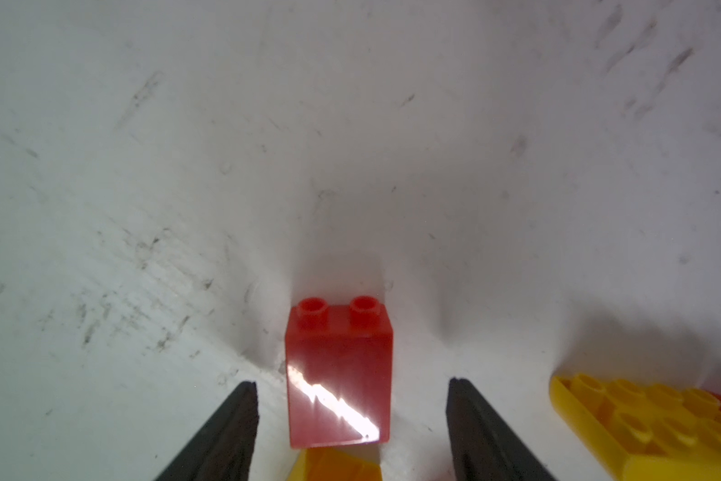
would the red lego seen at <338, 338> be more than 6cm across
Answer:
no
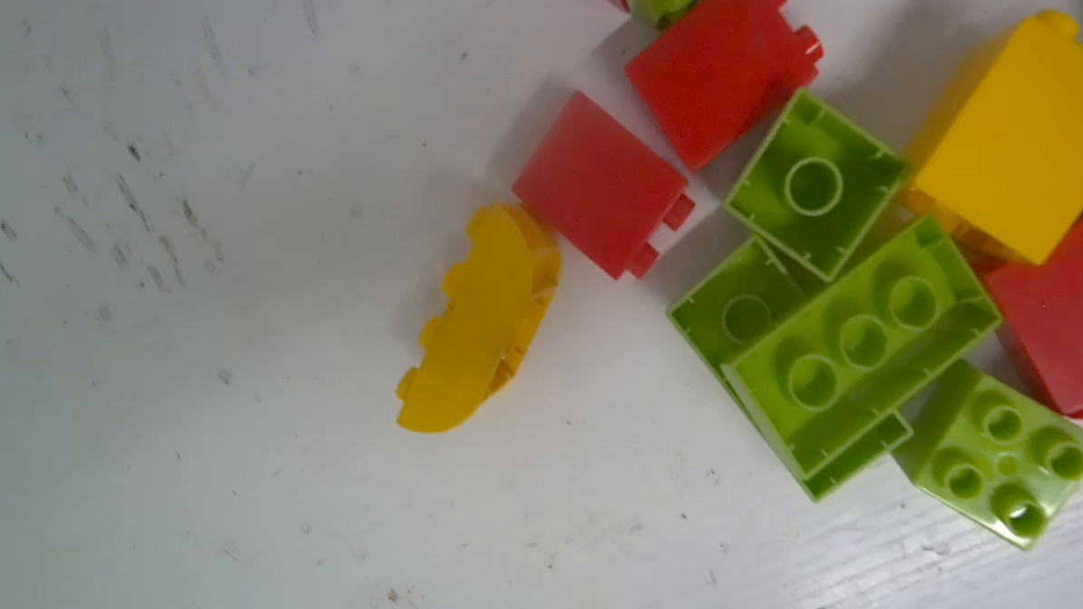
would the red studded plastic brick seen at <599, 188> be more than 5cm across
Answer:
no
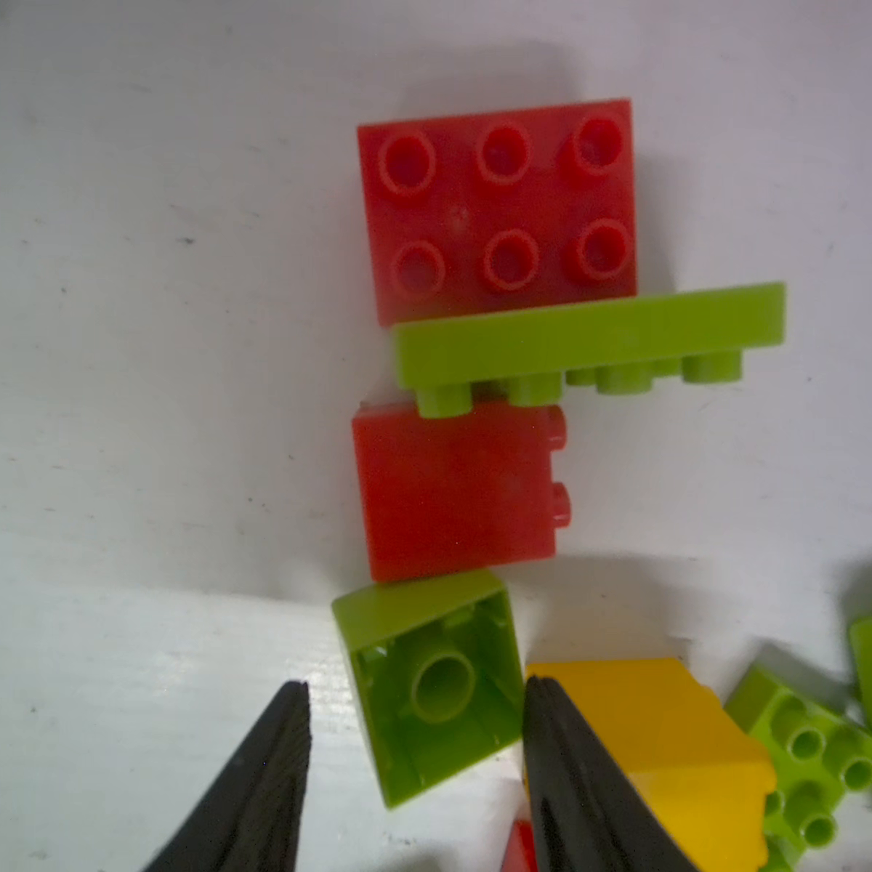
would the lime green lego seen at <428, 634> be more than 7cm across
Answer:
no
